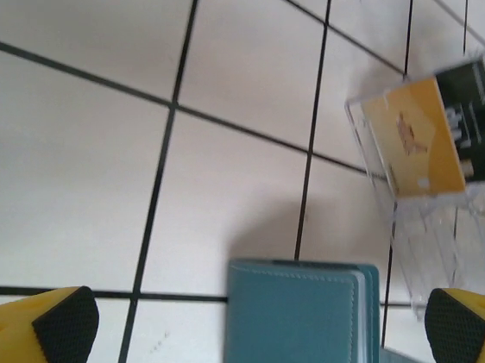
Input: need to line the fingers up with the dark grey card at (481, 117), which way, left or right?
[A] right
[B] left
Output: [A]
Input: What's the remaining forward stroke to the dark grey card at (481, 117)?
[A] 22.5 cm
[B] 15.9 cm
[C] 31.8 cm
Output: [B]
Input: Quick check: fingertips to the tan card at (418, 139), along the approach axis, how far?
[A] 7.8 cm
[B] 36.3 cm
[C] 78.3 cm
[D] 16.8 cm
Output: [D]
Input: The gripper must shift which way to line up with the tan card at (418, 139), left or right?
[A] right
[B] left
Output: [A]
